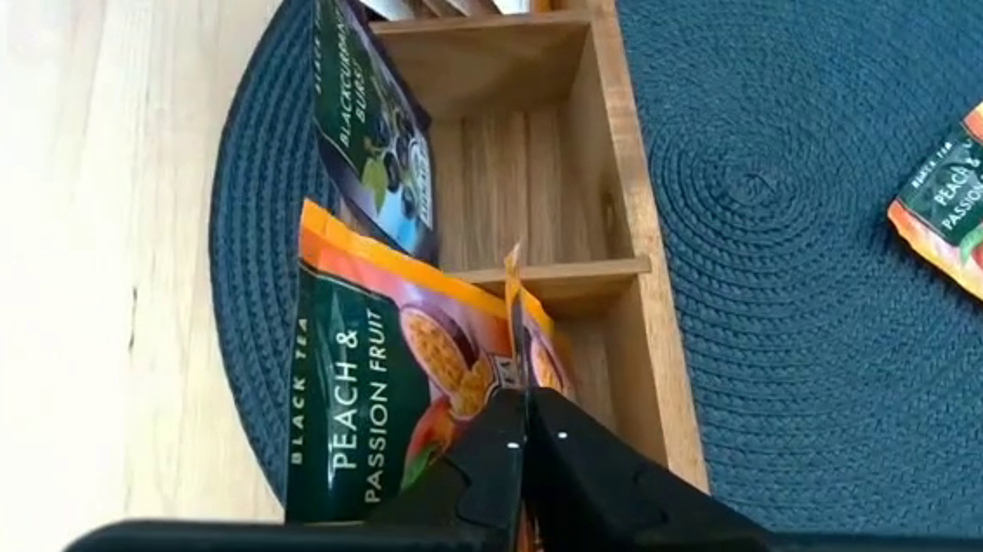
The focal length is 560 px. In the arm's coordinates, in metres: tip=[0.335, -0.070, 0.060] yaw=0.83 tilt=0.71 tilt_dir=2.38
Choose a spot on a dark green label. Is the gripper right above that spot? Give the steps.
Dark green label: at (358, 379)
Spot straight below the gripper: (493, 455)
Offset right in the picture ~ -0.029 m
Offset up in the picture ~ 0.005 m
Picture right, in the arm's axes = (cos(yaw), sin(yaw)) = (cos(0.83), sin(0.83)) = (0.675, 0.738)
Picture up, in the arm's axes = (-sin(yaw), cos(yaw)) = (-0.738, 0.675)
Move = offset right * picture right + offset up * picture up = -0.029 * (0.675, 0.738) + 0.005 * (-0.738, 0.675) = (-0.023, -0.018) m
New position = tip + move = (0.335, -0.070) + (-0.023, -0.018) = (0.312, -0.088) m
Length of the move = sqrt((-0.023)**2 + (-0.018)**2) = 0.029 m
Lined up (within 0.02 m)? 0.029 >= 0.02, so no
